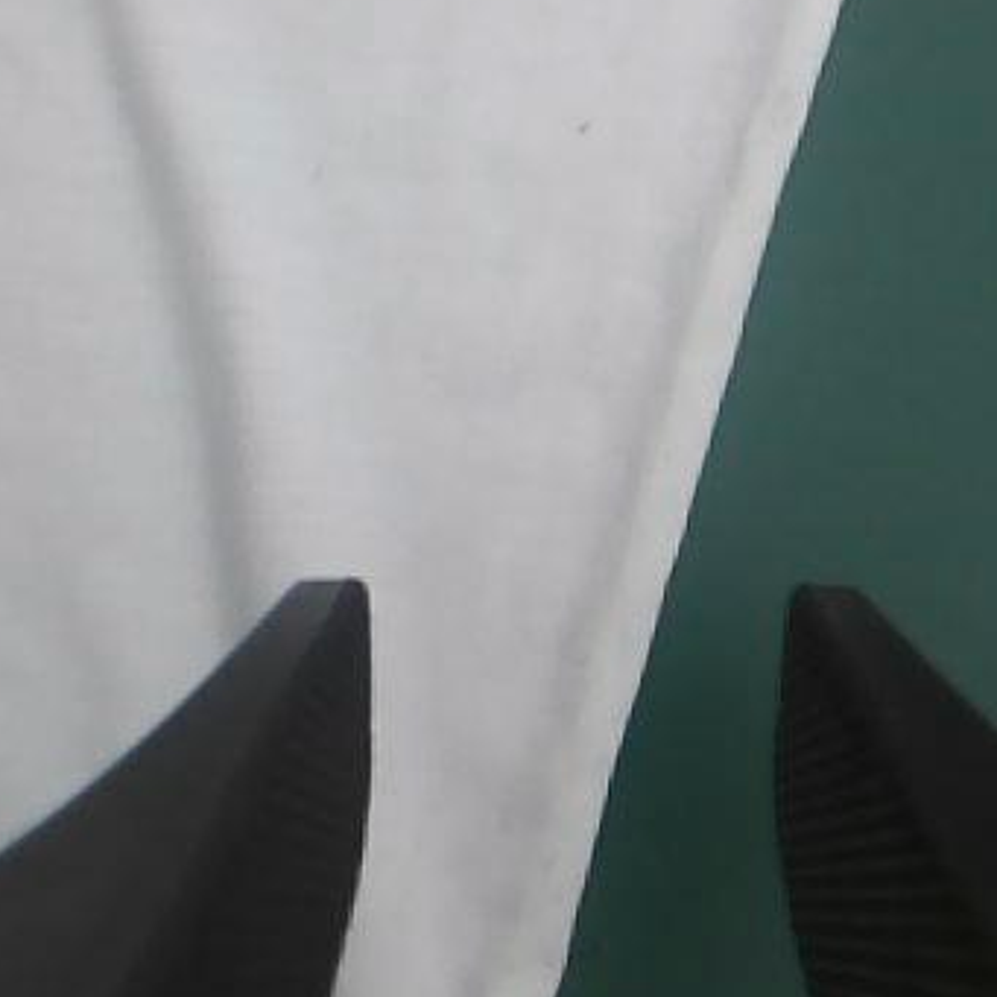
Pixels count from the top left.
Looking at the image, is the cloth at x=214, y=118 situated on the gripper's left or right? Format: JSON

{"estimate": "left"}

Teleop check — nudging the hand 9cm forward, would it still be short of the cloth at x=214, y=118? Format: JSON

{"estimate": true}

